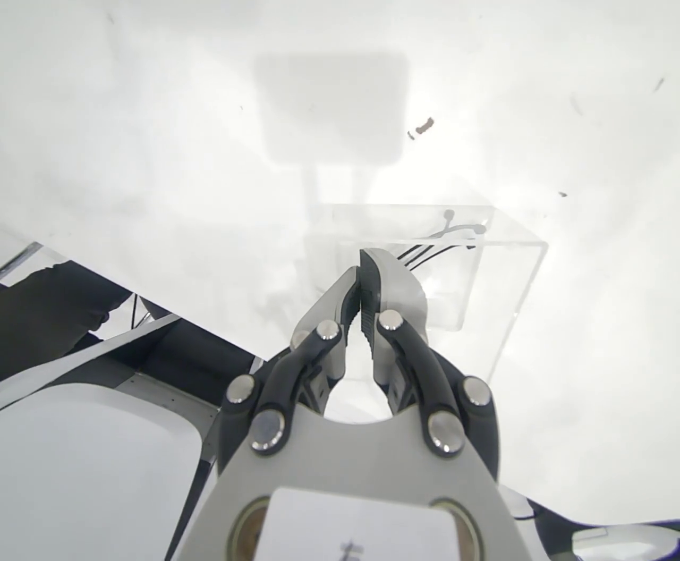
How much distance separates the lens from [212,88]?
10.8 centimetres

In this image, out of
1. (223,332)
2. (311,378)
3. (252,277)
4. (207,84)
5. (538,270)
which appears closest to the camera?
(311,378)

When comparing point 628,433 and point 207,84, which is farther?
point 628,433

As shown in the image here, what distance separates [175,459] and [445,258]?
275 millimetres

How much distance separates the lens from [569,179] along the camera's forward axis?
0.113 meters

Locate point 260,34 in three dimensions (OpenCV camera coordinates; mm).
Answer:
(-41, -93, 97)

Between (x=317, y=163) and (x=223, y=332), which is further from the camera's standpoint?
(x=223, y=332)

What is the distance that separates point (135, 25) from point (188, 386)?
1.823 ft

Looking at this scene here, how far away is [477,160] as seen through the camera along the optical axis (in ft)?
0.369

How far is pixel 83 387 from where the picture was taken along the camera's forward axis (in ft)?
0.638

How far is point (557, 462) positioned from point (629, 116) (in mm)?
311

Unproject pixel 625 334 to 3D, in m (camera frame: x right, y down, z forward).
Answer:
(0.174, 0.048, 0.155)

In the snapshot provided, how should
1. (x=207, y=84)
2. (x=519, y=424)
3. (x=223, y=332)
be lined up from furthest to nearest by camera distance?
(x=519, y=424) → (x=223, y=332) → (x=207, y=84)

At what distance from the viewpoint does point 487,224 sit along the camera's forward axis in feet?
0.417

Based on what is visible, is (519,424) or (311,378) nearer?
(311,378)

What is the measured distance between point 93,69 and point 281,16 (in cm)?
9.4

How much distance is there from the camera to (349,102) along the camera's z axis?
10.6 cm

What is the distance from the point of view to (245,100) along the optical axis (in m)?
0.109

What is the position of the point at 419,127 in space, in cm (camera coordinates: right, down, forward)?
(2.7, -6.2, 10.8)

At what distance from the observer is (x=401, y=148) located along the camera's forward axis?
0.113m

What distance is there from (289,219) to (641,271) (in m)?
0.200

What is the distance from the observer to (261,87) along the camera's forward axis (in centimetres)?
10.6

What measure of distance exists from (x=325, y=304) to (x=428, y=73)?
10.5 cm
